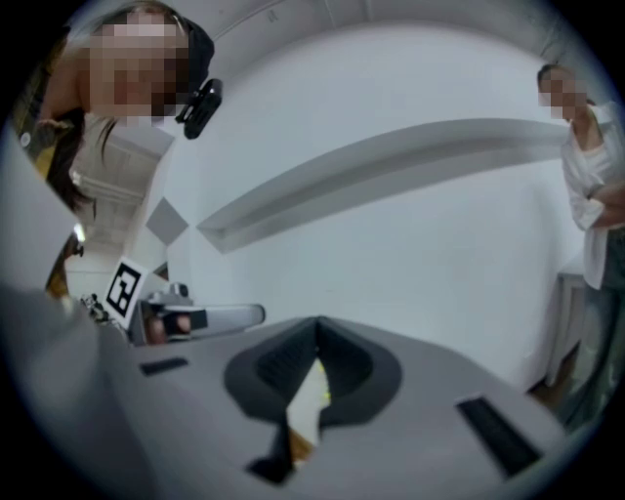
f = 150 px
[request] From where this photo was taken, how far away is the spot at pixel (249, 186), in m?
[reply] Its depth is about 0.530 m.
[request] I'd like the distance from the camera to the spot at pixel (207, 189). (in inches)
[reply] 25.4 in or so.
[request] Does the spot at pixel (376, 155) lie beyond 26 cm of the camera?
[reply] Yes
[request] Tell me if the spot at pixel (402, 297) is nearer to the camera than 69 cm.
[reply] Yes
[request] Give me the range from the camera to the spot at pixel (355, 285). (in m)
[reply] 0.528 m.
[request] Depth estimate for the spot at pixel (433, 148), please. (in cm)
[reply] About 45.4 cm from the camera.
